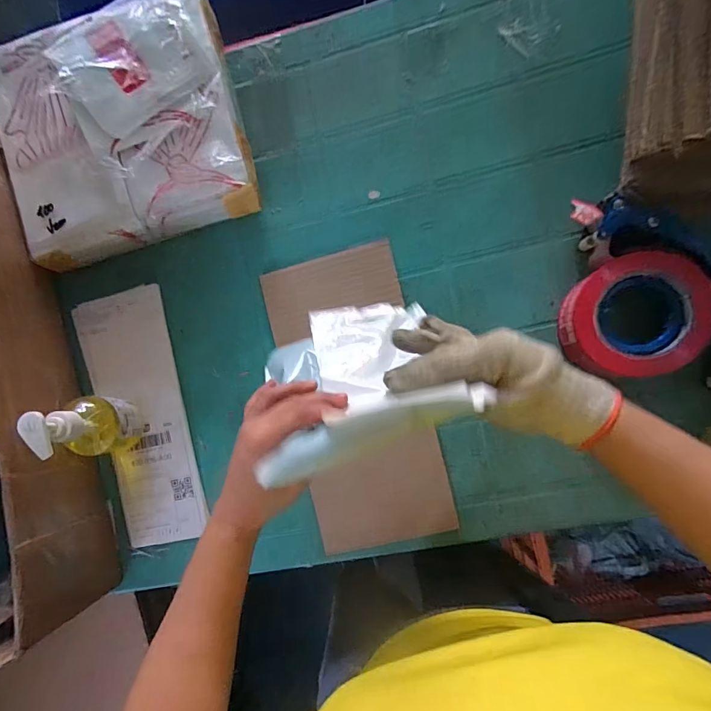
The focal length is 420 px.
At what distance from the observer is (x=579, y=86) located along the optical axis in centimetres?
51.3

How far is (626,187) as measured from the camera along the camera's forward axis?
44.5 cm

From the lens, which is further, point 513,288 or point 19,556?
point 513,288

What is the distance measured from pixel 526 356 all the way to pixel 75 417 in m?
0.400

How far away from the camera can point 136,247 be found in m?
0.481

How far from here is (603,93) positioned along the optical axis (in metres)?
0.509

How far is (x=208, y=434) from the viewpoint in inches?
18.91

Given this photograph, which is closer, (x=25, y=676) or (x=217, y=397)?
(x=217, y=397)

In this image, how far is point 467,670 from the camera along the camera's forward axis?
21.7cm

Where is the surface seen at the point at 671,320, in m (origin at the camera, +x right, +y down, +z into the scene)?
(0.292, -0.027, 0.453)

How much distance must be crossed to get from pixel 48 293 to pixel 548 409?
0.532 metres

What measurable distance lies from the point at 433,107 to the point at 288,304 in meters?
0.261

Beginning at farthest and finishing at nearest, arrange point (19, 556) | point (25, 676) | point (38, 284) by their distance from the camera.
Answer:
point (25, 676)
point (38, 284)
point (19, 556)

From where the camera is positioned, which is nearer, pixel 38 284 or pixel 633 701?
pixel 633 701

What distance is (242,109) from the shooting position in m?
0.524

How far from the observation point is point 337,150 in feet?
1.708

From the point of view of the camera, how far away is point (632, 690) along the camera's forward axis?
0.614 ft

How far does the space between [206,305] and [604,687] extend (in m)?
0.479

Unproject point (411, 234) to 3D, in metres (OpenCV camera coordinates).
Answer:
(0.056, -0.129, 0.508)

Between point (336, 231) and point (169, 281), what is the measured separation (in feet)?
0.683

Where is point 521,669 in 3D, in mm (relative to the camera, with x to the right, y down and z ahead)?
(84, 163, 211)

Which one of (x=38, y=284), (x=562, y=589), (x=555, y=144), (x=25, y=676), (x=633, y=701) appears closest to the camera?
(x=633, y=701)

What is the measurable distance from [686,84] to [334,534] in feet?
1.646
